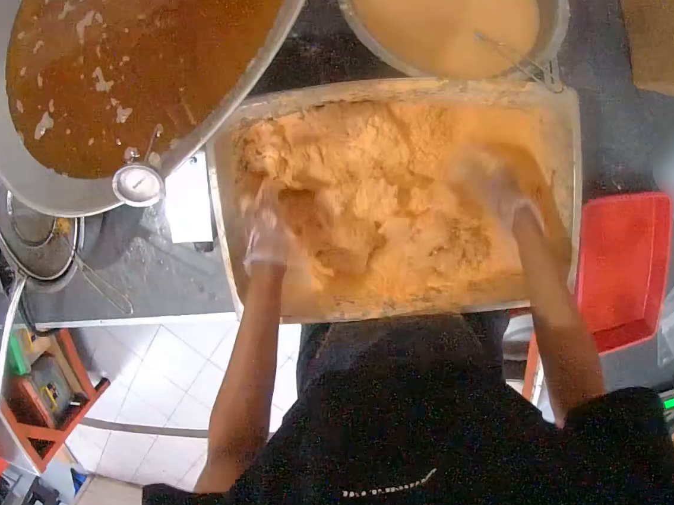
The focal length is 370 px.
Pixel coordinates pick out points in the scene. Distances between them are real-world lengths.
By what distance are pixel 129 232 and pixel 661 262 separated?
119.4 cm

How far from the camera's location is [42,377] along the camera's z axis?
1400 millimetres

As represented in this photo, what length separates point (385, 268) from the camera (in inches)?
23.23

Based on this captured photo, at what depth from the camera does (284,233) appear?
47.2cm

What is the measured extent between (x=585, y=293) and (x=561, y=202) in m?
0.233

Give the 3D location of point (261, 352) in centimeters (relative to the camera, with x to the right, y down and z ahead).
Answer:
(-9.3, 12.1, 42.8)

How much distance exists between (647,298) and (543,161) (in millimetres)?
465

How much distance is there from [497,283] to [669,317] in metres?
0.602

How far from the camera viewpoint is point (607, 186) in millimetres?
564

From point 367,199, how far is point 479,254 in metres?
0.216

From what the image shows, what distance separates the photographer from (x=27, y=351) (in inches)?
50.90

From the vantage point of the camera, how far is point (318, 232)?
1.815 ft

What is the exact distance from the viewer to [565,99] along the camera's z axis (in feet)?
1.380

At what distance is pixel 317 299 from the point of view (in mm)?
578

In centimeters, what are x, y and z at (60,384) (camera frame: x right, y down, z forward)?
(-155.5, 68.5, 150.2)

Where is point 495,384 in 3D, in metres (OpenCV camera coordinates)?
(0.187, 0.155, 0.384)

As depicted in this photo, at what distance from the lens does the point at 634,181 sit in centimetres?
55.7
